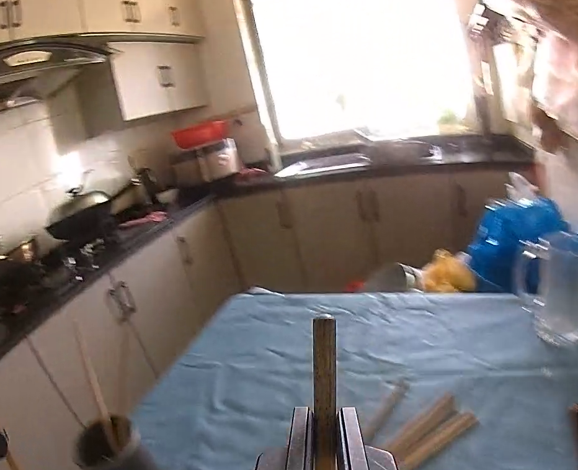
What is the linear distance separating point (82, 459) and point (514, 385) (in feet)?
1.75

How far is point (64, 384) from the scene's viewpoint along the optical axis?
0.97 meters

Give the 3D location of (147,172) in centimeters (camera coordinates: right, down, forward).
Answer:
(-77.2, -36.6, 198.6)

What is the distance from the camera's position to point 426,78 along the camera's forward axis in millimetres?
1868

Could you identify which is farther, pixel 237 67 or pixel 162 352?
pixel 237 67

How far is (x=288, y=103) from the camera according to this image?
2.24 meters

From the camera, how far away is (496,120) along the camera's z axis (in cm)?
166.1

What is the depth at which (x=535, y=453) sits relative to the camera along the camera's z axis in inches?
11.57

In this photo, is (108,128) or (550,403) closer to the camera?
(550,403)

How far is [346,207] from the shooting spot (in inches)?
64.79

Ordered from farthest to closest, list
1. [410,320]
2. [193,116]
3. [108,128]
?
[193,116] > [108,128] > [410,320]

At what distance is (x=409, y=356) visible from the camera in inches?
19.96

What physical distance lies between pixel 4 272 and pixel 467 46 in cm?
219.4

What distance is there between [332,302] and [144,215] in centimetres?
130.1

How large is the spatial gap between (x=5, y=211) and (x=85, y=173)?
20.25 inches

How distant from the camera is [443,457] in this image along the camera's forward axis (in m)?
0.33

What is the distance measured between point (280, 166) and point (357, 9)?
102.9 cm

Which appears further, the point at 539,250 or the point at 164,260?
the point at 164,260

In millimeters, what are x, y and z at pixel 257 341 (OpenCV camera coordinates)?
(-55, 181, 634)

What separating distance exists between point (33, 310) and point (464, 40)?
7.085 ft

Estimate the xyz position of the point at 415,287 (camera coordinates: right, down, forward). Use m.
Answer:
(0.311, 0.124, 0.901)

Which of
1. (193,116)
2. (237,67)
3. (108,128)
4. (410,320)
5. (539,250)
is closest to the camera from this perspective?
(539,250)

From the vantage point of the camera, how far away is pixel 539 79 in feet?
1.94
